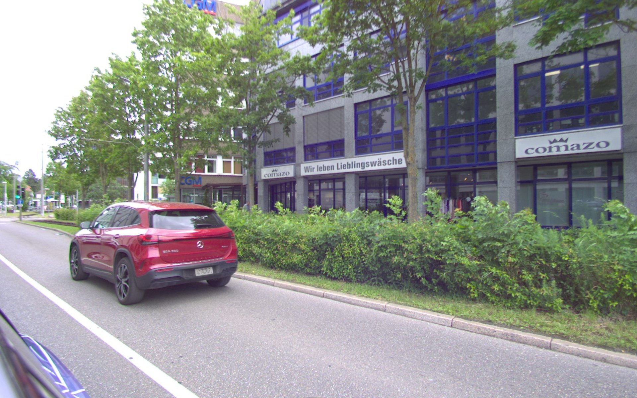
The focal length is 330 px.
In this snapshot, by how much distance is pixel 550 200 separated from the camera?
14.3m

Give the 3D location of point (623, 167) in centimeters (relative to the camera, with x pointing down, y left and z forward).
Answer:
(-117, -1221, 1305)

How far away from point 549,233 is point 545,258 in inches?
25.5

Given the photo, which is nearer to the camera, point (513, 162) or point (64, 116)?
point (513, 162)

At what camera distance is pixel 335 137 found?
18.7 metres

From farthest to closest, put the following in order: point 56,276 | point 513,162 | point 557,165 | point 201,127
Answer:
point 201,127 > point 557,165 > point 513,162 > point 56,276

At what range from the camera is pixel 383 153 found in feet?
54.3

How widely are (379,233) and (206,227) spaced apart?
9.14 ft

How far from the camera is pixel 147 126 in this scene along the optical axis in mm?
24728

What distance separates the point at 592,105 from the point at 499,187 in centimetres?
519

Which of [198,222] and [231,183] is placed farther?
[231,183]

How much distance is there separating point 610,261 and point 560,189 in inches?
495

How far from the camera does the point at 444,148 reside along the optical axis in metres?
15.3

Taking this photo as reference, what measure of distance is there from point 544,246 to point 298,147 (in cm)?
1705

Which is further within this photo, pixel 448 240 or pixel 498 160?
pixel 498 160

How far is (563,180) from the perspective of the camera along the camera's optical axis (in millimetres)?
13995

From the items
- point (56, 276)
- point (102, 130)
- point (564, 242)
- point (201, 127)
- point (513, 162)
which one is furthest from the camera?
point (102, 130)

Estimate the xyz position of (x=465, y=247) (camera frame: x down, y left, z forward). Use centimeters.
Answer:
(70, -220, 478)

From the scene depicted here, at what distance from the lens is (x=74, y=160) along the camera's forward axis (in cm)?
3646

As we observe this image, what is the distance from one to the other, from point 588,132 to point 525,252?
391 inches

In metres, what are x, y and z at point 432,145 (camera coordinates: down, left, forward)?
(-2.42, -5.62, 15.59)

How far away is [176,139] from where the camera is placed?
25.8 m

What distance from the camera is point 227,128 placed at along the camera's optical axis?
54.3 feet
